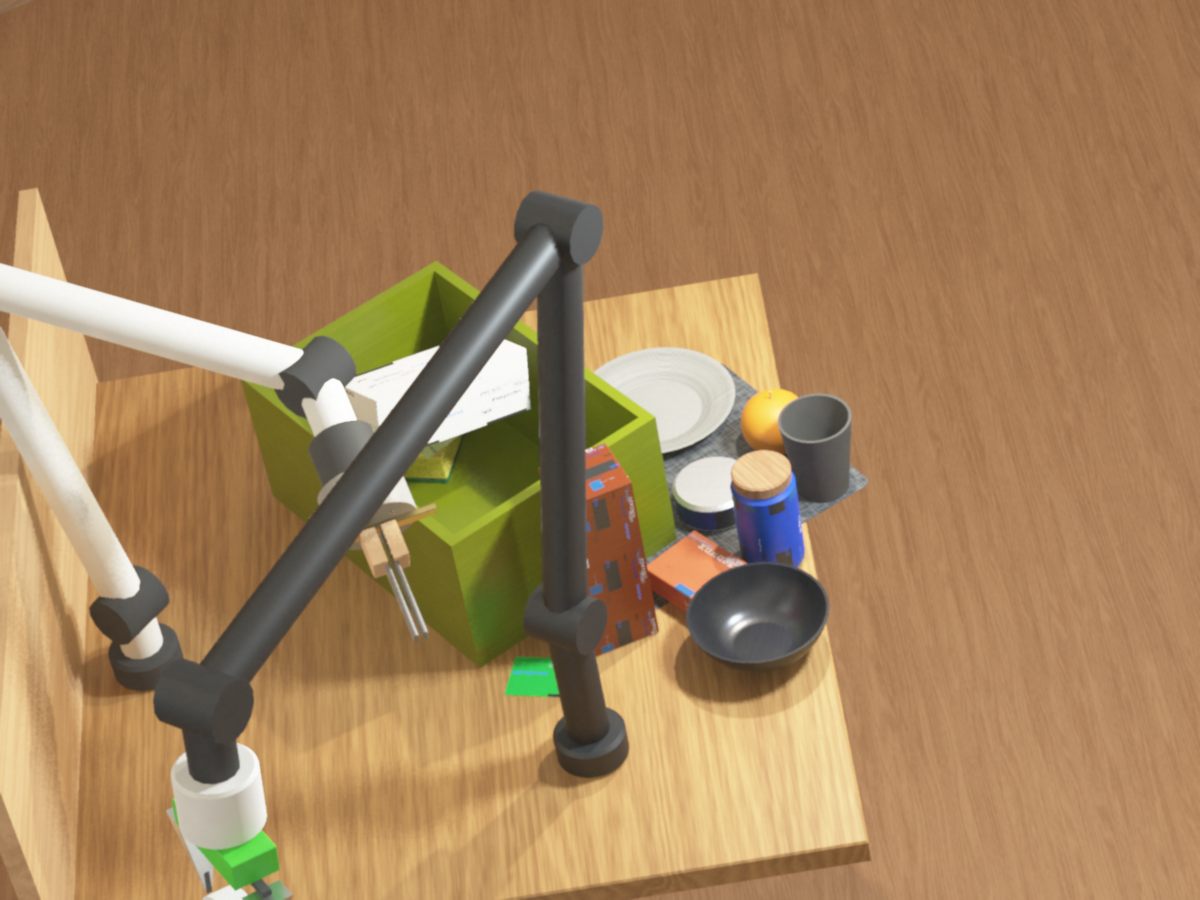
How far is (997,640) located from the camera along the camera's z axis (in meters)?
4.40

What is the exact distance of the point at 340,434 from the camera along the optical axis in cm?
325.9

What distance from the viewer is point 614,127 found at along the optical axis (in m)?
5.36

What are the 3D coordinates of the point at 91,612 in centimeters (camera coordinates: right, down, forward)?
(-51.5, 16.5, 348.5)

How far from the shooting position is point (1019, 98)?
17.258 ft

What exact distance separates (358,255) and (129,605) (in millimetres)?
1800

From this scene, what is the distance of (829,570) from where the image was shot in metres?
4.54

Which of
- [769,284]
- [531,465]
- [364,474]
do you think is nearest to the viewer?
[364,474]

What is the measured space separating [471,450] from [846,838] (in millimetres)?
717

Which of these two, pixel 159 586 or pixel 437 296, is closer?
pixel 159 586

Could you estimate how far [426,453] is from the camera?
3.67 m

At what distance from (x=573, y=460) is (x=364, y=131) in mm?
2381

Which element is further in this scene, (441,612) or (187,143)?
(187,143)

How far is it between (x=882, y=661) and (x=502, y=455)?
2.841 ft

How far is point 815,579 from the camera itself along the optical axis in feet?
11.29

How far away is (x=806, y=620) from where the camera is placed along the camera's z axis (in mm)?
3448

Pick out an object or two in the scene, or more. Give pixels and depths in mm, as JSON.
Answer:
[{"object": "jar", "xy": [767, 509], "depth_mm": 3452}, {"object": "cup", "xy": [818, 445], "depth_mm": 3526}]

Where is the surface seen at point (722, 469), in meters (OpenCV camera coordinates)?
(0.128, 0.020, 3.603)
